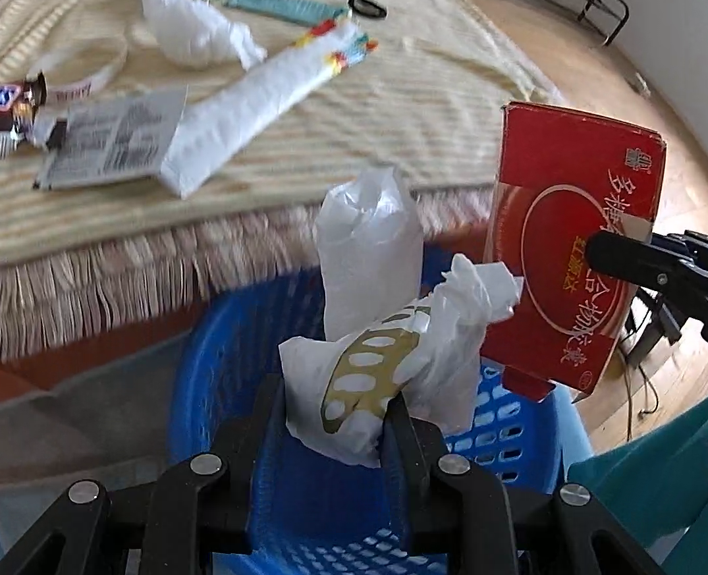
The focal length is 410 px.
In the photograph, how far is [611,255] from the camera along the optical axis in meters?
0.153

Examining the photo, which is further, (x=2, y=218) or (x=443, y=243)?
(x=443, y=243)

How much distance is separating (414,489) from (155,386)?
0.416 meters

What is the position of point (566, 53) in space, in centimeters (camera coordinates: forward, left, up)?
(150.5, -102.9, 110.2)

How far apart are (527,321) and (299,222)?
12.5cm

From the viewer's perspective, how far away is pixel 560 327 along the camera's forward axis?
7.20 inches

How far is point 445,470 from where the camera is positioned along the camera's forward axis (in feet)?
0.250

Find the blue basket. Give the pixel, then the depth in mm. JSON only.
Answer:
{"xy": [496, 429], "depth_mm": 303}

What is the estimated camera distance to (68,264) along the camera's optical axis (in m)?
0.146

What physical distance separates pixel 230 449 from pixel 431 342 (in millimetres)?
59

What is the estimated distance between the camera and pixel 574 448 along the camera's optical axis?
540 mm

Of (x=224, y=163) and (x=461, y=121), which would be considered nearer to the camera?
(x=224, y=163)

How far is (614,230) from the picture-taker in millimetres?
155

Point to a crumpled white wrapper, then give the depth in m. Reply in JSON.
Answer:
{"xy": [379, 369], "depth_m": 0.106}

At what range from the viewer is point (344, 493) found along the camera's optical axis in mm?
396

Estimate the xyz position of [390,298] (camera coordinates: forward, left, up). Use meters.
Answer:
(0.131, -0.012, -0.003)

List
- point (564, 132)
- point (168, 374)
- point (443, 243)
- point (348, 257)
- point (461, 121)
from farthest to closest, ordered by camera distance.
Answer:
point (168, 374), point (461, 121), point (443, 243), point (564, 132), point (348, 257)

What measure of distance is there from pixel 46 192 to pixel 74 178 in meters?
0.017

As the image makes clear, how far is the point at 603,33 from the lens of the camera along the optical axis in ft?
6.917
